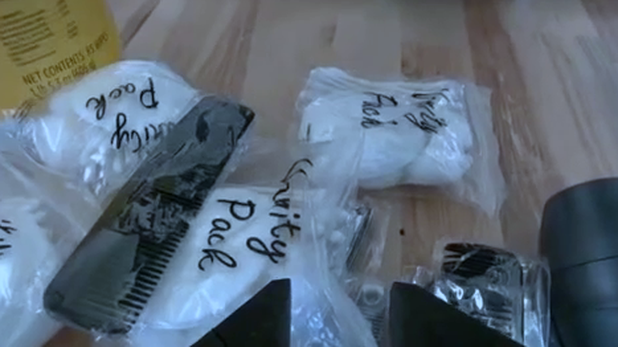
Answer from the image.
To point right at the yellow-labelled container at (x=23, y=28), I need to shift 129 mm to the left and 69 mm up.
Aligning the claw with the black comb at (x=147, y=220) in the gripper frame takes 62 mm to the left and 4 mm up.
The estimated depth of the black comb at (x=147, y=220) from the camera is 147 mm.
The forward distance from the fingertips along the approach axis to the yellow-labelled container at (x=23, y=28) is 104 mm.
